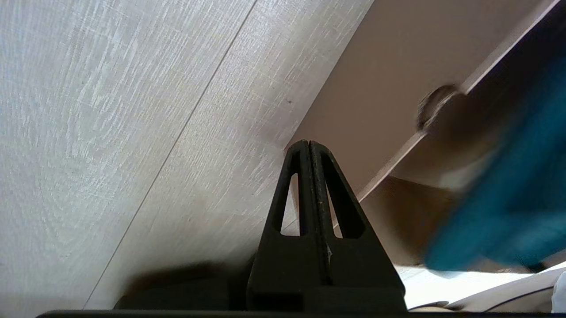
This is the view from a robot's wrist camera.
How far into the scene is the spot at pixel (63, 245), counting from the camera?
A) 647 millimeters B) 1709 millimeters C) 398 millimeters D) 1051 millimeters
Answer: C
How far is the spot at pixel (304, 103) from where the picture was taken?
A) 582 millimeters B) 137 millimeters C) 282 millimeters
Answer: C
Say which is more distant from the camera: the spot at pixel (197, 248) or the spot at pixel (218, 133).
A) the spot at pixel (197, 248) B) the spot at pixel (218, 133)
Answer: A
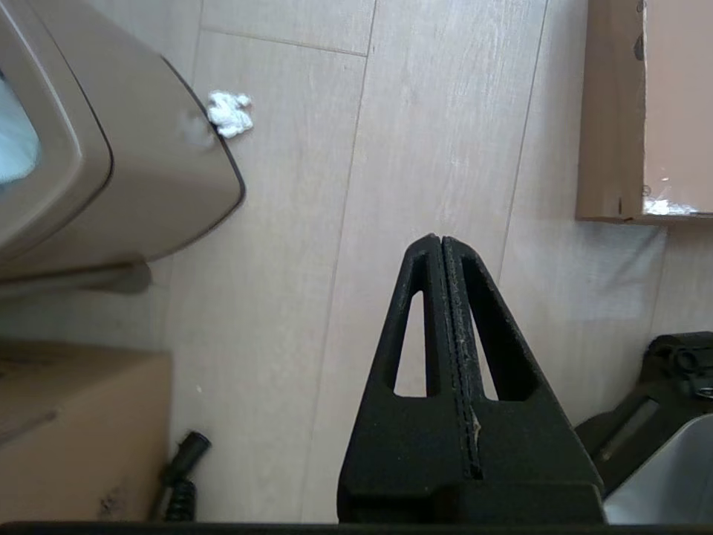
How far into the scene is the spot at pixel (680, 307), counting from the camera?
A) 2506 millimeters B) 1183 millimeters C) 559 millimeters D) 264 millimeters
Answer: C
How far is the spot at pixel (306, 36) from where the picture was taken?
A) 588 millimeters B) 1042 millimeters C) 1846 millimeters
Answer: A
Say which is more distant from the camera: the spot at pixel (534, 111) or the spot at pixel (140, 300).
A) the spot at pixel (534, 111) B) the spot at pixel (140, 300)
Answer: B
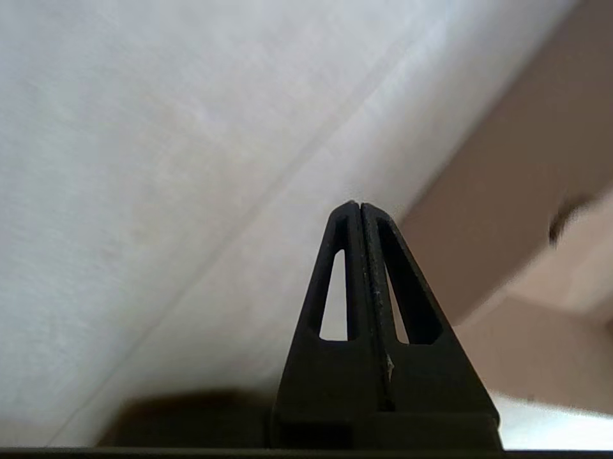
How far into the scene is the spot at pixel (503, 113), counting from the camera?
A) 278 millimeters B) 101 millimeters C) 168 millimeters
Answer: A
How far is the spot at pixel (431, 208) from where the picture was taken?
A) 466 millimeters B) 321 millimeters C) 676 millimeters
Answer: B
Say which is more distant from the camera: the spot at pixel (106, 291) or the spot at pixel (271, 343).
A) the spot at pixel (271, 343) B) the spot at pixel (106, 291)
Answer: A
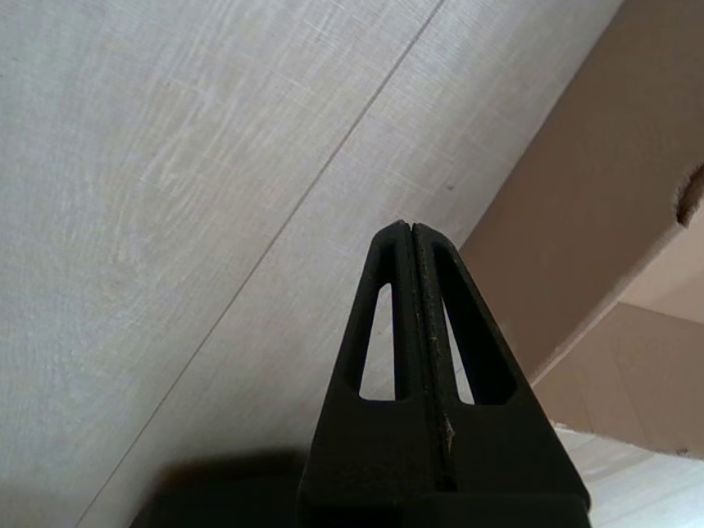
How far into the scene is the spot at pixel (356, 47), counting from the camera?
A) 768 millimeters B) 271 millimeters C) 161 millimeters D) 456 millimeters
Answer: B
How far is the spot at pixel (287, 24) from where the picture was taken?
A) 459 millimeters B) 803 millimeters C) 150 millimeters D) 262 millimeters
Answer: D
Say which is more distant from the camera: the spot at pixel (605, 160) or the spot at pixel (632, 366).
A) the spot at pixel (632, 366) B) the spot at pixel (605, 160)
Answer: A
